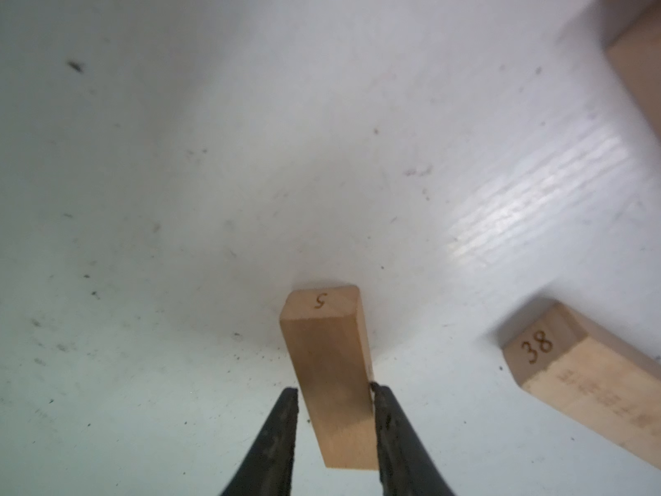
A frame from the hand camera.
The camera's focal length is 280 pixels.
[request] If you measured straight from the point at x=74, y=378 to the point at x=51, y=457 with a ruler, what would you get? No need to be exact.
[reply] Roughly 10 cm
[request] Which is further off, the point at x=252, y=21 or the point at x=317, y=255?
[reply] The point at x=317, y=255
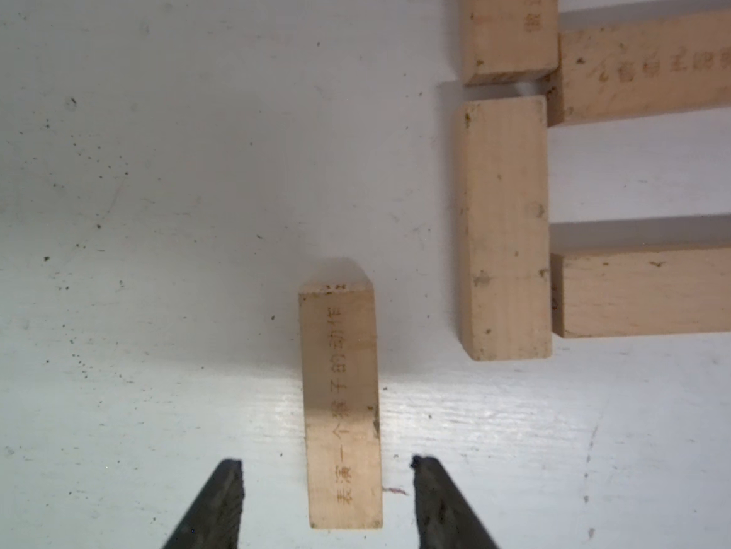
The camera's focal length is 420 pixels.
[request] If you measured straight from the point at x=503, y=200 to the point at x=503, y=403 with a ruler, what would you get? No need to be exact.
[reply] Roughly 7 cm
